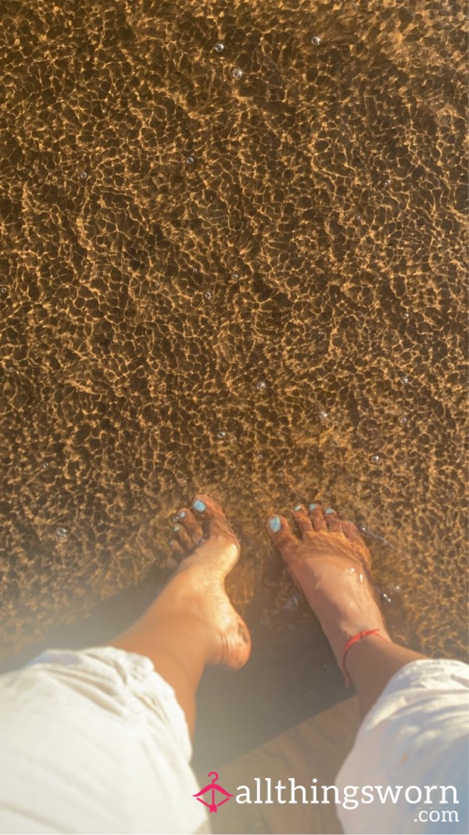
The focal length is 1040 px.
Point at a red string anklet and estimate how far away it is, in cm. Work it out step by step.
Location: (350, 644)
Edge pixels: (342, 672), (370, 628)
Size in pixels = sqrt((370 - 342)**2 + (672 - 628)**2) = 52 px
Actual size ~ 5.3 cm
Depth = focal length * actual size / size in pixels = 1040 * 5.3 / 52 = 106.0 cm
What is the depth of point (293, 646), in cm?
109.8
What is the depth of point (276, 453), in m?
1.102
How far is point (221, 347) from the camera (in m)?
1.093
